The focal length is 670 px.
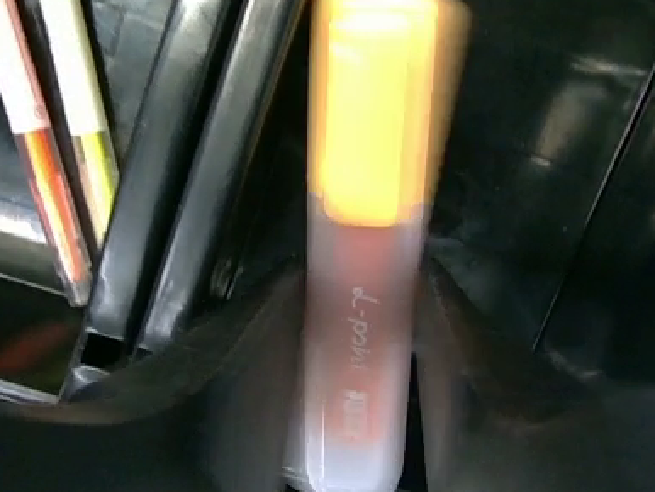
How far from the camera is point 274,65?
119 millimetres

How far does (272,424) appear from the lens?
0.136m

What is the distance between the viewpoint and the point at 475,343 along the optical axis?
0.317ft

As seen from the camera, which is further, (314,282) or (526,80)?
(526,80)

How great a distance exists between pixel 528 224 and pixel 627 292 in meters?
0.039

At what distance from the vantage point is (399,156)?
0.117 metres

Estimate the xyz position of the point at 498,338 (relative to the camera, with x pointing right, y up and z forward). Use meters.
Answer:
(0.025, -0.013, 0.097)

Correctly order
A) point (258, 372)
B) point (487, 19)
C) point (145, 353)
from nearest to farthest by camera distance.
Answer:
1. point (145, 353)
2. point (258, 372)
3. point (487, 19)

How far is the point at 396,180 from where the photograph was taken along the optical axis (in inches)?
4.68

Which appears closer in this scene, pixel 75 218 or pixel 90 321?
pixel 90 321

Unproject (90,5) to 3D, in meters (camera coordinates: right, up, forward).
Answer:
(-0.066, 0.067, 0.186)

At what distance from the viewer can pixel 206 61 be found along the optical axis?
0.118 m

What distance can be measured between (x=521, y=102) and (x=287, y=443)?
0.115m

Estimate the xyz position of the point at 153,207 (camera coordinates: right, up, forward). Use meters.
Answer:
(-0.032, 0.007, 0.127)

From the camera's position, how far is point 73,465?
0.181ft

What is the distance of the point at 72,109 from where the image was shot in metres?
0.188

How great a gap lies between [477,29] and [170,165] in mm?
105

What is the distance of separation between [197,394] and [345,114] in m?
0.054

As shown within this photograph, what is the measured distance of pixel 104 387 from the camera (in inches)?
3.27

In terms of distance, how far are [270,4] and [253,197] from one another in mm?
58

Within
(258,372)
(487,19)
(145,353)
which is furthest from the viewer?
(487,19)

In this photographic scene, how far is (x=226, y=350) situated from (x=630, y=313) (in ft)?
0.375

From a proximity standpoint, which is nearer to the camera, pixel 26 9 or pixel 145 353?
pixel 145 353
